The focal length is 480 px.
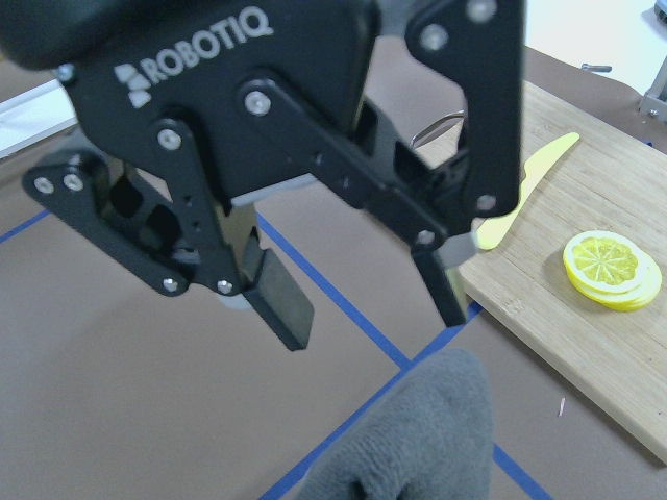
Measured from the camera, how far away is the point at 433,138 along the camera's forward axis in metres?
0.523

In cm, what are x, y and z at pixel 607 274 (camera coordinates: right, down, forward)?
(21.0, 2.0, 37.1)

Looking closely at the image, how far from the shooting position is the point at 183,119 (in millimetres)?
114

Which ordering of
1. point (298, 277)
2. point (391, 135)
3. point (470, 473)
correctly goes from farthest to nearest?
point (298, 277) > point (470, 473) > point (391, 135)

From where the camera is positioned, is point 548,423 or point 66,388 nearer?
point 548,423

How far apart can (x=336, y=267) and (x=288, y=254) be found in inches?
1.96

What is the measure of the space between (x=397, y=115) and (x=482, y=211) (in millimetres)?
460

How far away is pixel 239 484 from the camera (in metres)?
0.348

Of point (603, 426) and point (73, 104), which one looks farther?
point (603, 426)

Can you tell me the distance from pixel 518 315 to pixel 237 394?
23.3cm

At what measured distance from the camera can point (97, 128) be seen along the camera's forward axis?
11.9 centimetres

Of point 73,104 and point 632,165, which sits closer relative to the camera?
point 73,104

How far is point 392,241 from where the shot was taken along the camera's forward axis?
1.493 ft

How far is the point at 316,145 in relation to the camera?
0.111 meters

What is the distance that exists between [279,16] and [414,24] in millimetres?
27

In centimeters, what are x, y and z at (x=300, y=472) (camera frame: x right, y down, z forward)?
(-2.5, 16.2, 34.8)

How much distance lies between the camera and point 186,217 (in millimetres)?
134

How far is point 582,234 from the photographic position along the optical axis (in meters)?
0.393

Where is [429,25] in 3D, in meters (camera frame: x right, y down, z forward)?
(0.018, -0.043, 0.093)

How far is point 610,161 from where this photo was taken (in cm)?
45.8

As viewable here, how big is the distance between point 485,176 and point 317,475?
0.452 feet

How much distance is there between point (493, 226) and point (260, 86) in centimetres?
35.7

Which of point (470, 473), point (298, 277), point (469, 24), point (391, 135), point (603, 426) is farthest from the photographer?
point (298, 277)
